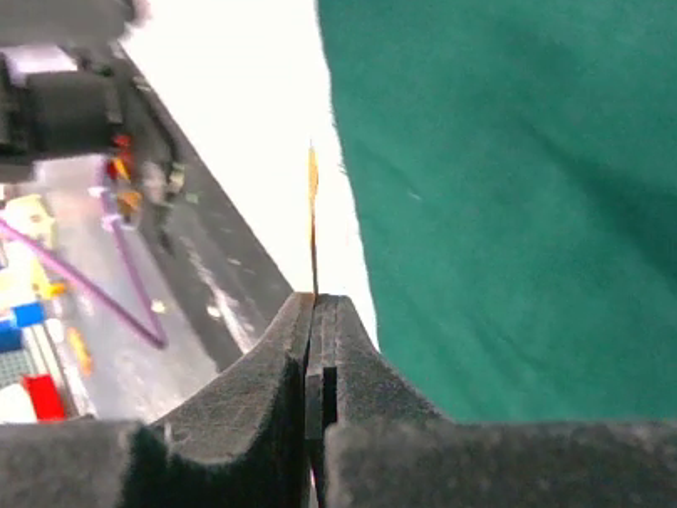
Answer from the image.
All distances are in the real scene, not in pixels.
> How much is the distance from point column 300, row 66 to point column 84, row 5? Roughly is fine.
Around 7 inches.
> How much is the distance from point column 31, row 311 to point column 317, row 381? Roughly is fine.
Around 30 inches.
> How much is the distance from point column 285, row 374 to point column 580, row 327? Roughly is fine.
Around 5 inches.
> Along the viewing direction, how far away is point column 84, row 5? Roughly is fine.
I'd say 5 inches.
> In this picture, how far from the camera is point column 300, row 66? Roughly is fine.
Around 11 inches.
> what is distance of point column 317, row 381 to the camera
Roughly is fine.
Somewhere near 4 inches.
